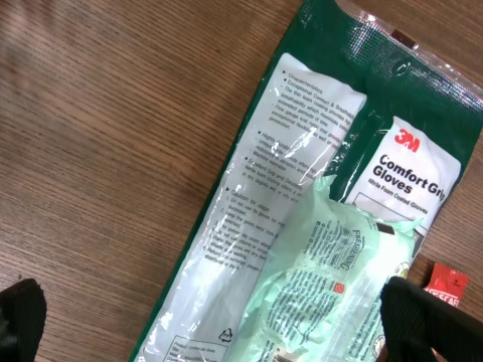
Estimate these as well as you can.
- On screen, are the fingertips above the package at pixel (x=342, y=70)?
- No.
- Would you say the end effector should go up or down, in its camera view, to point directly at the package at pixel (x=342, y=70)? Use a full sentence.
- For the jaws to point directly at the package at pixel (x=342, y=70), the camera frame direction is up.
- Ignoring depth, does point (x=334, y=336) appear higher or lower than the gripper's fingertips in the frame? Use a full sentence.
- In the frame, point (x=334, y=336) appears lower than the gripper's fingertips.
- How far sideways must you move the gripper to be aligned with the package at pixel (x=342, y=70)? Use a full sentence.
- The horizontal offset in the image from the tool tip to the package at pixel (x=342, y=70) is 2.8 inches right.
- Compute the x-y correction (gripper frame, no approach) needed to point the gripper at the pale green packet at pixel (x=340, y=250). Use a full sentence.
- The in-plane displacement from the gripper axis to the pale green packet at pixel (x=340, y=250) amounts to 2.3 inches right and 0.9 inches down.
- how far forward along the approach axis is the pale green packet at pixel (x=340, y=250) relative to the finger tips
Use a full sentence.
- In the gripper's forward direction, the gap from the tips to the pale green packet at pixel (x=340, y=250) measures 2.0 inches.
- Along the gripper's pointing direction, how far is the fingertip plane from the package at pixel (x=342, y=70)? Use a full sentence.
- In the gripper's forward direction, the gap from the tips to the package at pixel (x=342, y=70) measures 4.7 inches.
